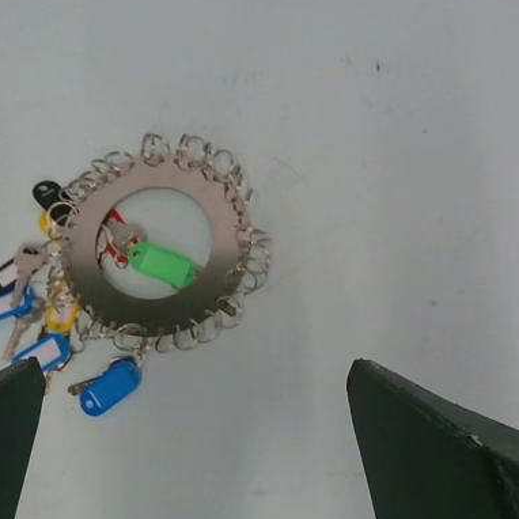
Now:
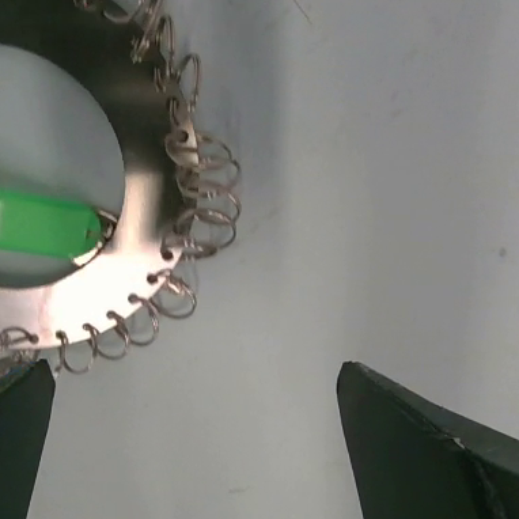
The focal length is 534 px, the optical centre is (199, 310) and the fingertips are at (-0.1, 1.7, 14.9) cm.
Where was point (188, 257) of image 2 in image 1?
[239, 293]
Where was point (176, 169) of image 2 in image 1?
[239, 243]
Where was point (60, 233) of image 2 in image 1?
[174, 268]
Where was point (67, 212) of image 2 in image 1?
[179, 260]
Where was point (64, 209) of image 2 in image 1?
[178, 258]
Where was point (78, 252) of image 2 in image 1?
[180, 282]
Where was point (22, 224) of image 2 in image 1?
[156, 261]
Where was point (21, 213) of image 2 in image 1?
[156, 256]
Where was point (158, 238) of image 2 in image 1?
[224, 279]
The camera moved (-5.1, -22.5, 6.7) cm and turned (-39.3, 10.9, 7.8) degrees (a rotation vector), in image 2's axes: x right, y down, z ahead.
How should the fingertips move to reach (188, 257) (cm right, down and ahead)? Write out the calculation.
Same point in image 1: (239, 293)
Lens distortion: small
With the camera's turn undone = (239, 293) rotated by (39.3, -10.9, -7.8) degrees = (93, -157)
Shift in y = -157 - 257 = -414 px
Pixels from centre = -157 - 310 = -467 px
Depth = (focal length × move down - pixels from centre × move ahead) / shift = (534 × (-22.5) - (-467) × 6.7) / (-414) = (-12015 - (-3128.9)) / (-414) = -8886.1 / (-414) = 21.5 cm
Right of the camera = (x - centre x) × depth / focal length = (188 - 199) × 21.5 / 534 = -0.4 cm
Down from the camera = (y - centre y) × depth / focal length = (257 - 310) × 21.5 / 534 = -2.1 cm
Offset = (right, down, depth) - fingertips = (-0.4, -2.1, 21.5) - (-0.1, 1.7, 14.9) = (-0.3, -3.8, 6.6) cm
Between the fingers? no
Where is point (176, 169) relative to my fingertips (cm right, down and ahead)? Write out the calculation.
Same point in image 1: (239, 243)
Lens distortion: small
With the camera's turn undone = (239, 243) rotated by (39.3, -10.9, -7.8) degrees = (80, -254)
Shift in y = -254 - 169 = -423 px
Pixels from centre = -254 - 310 = -564 px
Depth = (focal length × move down - pixels from centre × move ahead) / shift = (534 × (-22.5) - (-564) × 6.7) / (-423) = (-12015 - (-3778.8)) / (-423) = -8236.2 / (-423) = 19.5 cm
Right of the camera = (x - centre x) × depth / focal length = (176 - 199) × 19.5 / 534 = -0.8 cm
Down from the camera = (y - centre y) × depth / focal length = (169 - 310) × 19.5 / 534 = -5.1 cm
Offset = (right, down, depth) - fingertips = (-0.8, -5.1, 19.5) - (-0.1, 1.7, 14.9) = (-0.7, -6.8, 4.6) cm
Between the fingers? no
